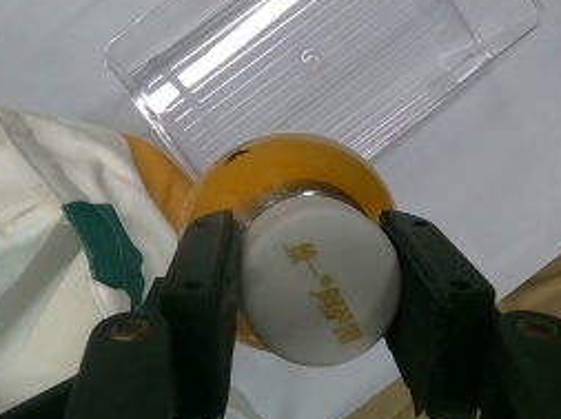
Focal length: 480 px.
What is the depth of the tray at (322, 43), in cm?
39.0
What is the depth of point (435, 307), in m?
0.08
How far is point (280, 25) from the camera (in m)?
0.38
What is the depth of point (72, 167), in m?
0.28
